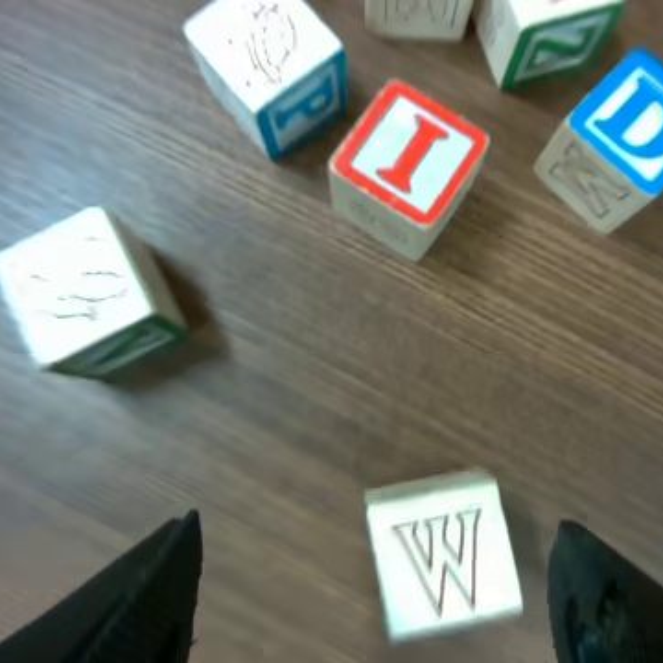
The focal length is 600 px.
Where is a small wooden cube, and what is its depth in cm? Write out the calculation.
Position in the image: (89, 297)
Opposite edges: (53, 227), (122, 368)
Size in pixels = √((122 - 53)² + (368 - 227)²) = 157 px
Actual size ≈ 3.9 cm
Distance = focal length × actual size / size in pixels = 600 × 3.9 / 157 = 14.9 cm
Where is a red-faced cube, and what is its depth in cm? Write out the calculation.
Position in the image: (407, 157)
Opposite edges: (363, 229), (443, 108)
Size in pixels = √((443 - 363)² + (229 - 108)²) = 145 px
Actual size ≈ 3.9 cm
Distance = focal length × actual size / size in pixels = 600 × 3.9 / 145 = 16.1 cm
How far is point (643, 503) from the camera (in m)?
0.17
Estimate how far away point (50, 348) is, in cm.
13.7
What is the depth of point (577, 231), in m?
0.18
